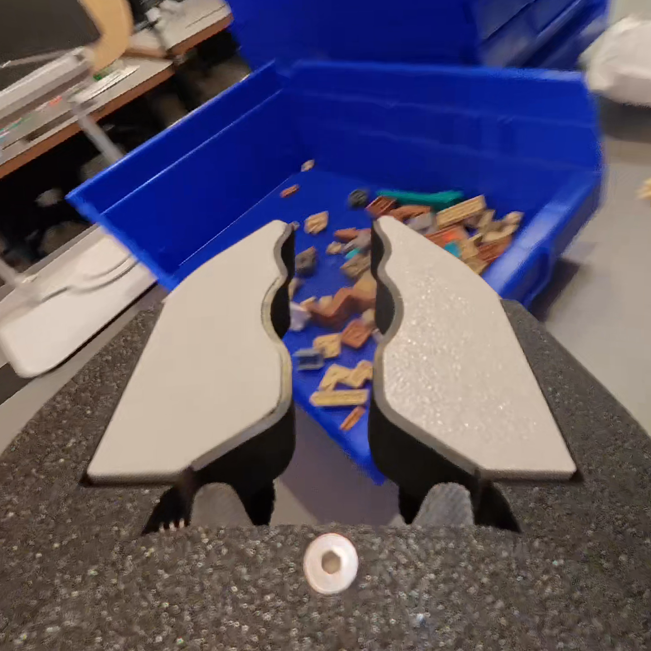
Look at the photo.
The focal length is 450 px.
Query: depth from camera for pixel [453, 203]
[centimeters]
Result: The estimated depth of pixel [453, 203] from the camera is 31.4 centimeters.
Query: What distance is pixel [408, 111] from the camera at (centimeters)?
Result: The camera is separated from pixel [408, 111] by 30.0 centimeters.
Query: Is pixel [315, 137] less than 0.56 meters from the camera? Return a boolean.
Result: True
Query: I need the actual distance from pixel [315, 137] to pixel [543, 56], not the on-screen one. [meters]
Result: Going straight from pixel [315, 137] to pixel [543, 56] covers 0.203 meters.
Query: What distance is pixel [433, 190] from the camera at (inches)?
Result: The distance between the lens and pixel [433, 190] is 13.2 inches.
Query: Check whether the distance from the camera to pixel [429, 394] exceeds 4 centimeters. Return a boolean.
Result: True
